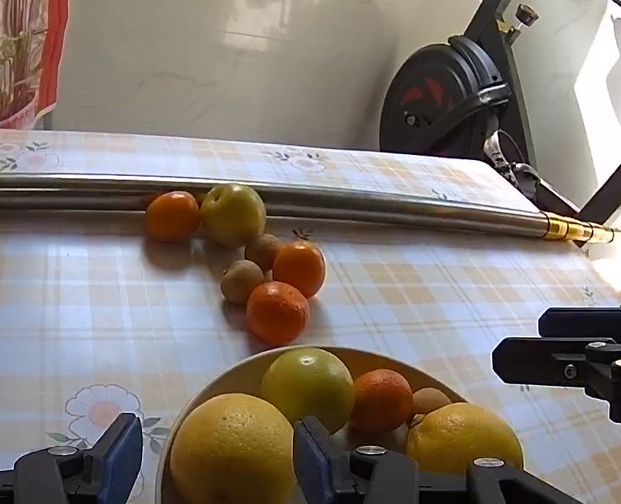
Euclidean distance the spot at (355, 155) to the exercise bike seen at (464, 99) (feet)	2.4
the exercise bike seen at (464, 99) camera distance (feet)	4.1
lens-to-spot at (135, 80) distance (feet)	4.5
